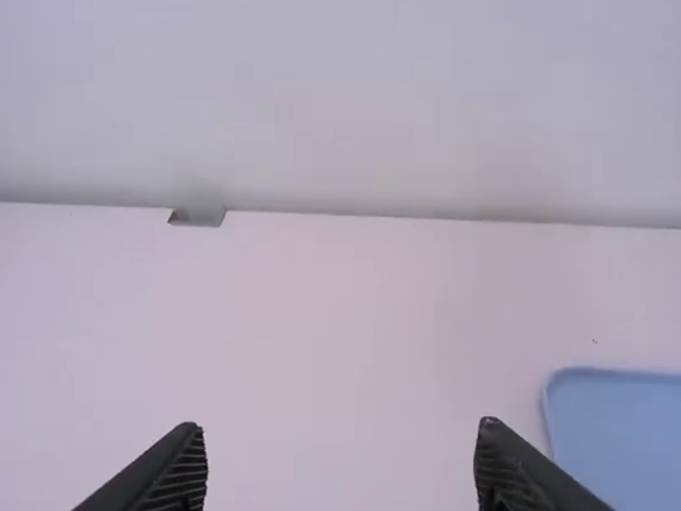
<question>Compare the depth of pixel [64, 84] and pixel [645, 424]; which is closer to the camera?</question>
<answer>I'd say pixel [645, 424].</answer>
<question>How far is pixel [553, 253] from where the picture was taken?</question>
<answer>It's 51.5 cm away.</answer>
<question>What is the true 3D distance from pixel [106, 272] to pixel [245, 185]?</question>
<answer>Close to 18.3 cm.</answer>
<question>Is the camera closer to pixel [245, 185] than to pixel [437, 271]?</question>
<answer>no</answer>
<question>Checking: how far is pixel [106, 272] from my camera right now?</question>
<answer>50.6 cm or so.</answer>
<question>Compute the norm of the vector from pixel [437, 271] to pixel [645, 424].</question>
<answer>I'd say 21.9 cm.</answer>
